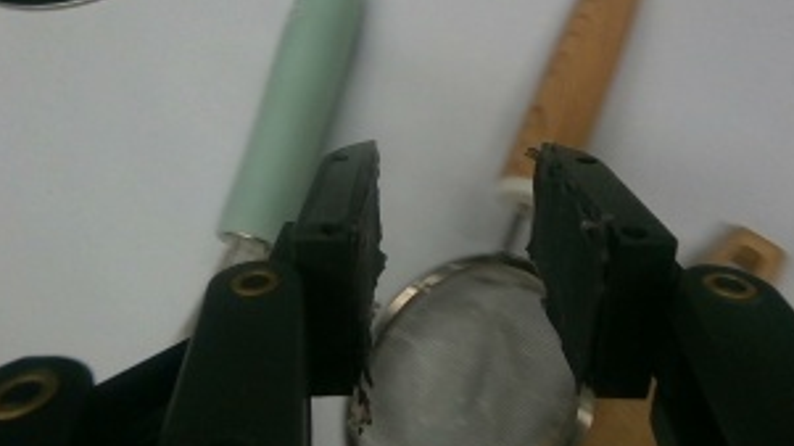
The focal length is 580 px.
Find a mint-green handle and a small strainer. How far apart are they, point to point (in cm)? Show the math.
Mint-green handle: at (296, 98), depth ≈ 18.7 cm
Small strainer: at (476, 386), depth ≈ 15.1 cm
Difference across the image ≈ 9.6 cm
Depth difference = 18.7 - 15.1 = 3.6 cm
Distance = sqrt(difference across the image^2 + depth difference^2) = sqrt(9.6^2 + 3.6^2) = 10.3 cm
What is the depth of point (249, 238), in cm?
17.1
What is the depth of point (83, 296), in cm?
19.1
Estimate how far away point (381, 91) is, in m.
0.210
